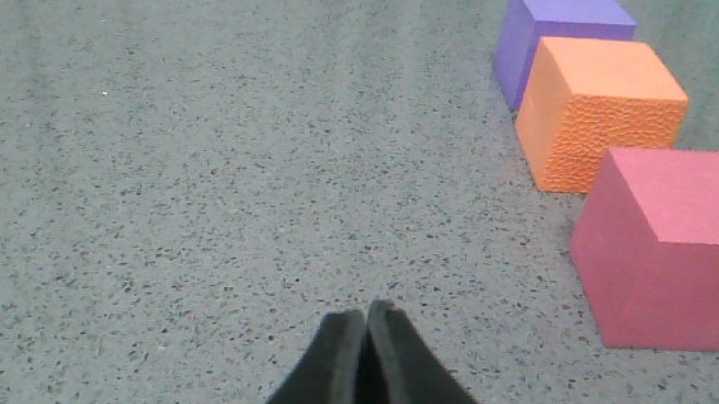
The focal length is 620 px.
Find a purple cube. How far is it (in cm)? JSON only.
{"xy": [560, 10], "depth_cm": 37.4}
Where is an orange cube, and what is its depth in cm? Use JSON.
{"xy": [600, 95], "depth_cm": 29.7}
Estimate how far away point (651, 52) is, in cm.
33.5
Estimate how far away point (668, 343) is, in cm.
25.3
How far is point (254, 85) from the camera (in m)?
0.399
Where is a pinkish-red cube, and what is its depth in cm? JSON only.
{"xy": [671, 239], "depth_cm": 21.9}
